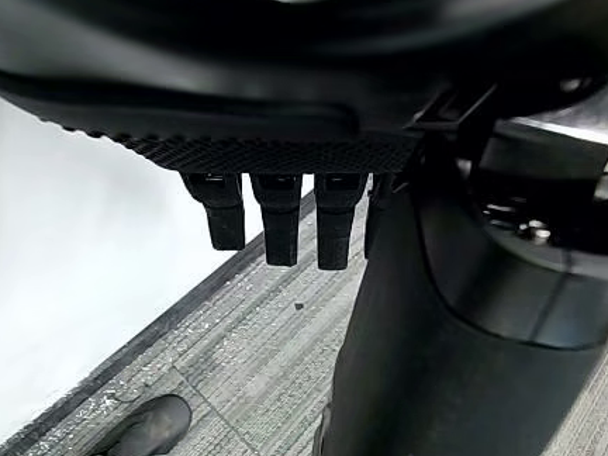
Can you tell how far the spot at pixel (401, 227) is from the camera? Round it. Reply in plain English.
Looks like 7 cm.
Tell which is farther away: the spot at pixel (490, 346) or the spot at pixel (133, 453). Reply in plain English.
The spot at pixel (133, 453), I'd say.
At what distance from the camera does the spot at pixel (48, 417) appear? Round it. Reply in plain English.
Looks like 51 cm.
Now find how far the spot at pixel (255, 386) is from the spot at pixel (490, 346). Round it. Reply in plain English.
approx 58 cm
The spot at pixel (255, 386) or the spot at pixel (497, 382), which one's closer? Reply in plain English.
The spot at pixel (497, 382) is closer to the camera.
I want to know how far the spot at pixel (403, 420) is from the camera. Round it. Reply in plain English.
The depth is 7 cm.
